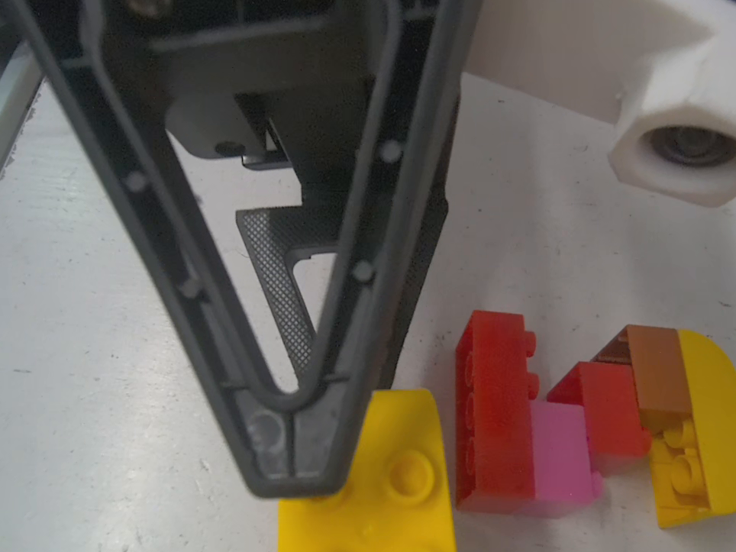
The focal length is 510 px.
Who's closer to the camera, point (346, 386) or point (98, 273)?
Point (346, 386) is closer.
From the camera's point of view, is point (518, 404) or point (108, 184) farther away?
Probably point (518, 404).
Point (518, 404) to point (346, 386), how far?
The distance is about 12.2 cm.
